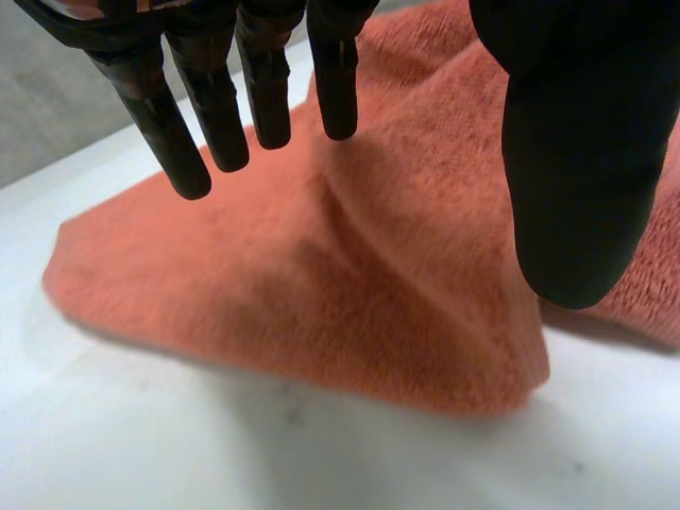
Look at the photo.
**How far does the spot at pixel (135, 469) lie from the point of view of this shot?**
17.5 cm.

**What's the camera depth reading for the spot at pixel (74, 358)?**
23.6 cm.

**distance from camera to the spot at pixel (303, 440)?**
16.8 cm.

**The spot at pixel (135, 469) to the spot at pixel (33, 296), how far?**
19.8 cm.

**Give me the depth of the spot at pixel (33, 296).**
30.3 cm.

